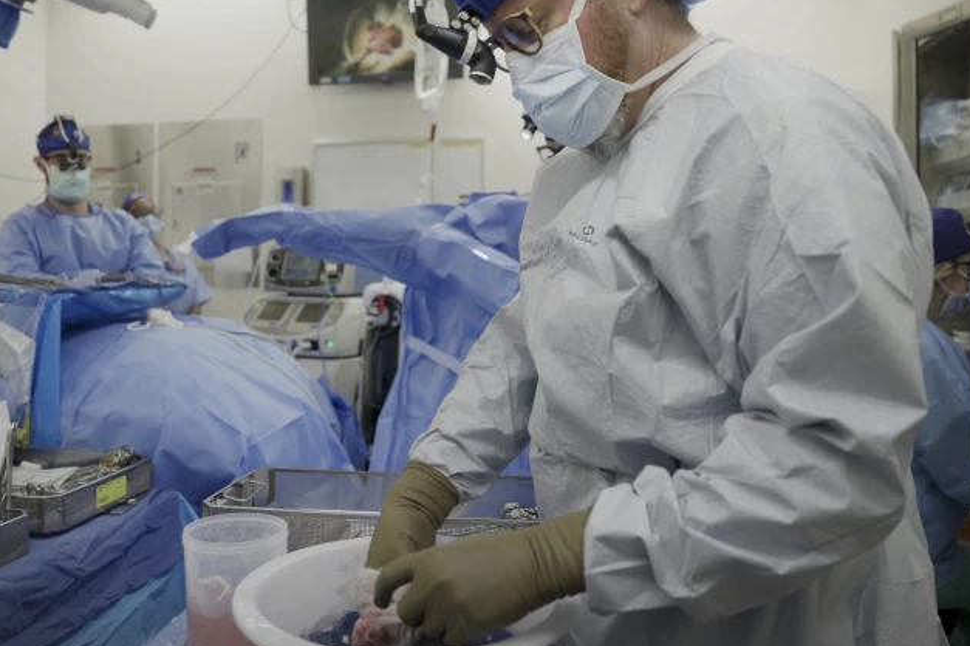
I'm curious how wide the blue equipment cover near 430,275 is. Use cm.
87 cm.
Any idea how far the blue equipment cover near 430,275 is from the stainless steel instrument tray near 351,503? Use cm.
86 cm.
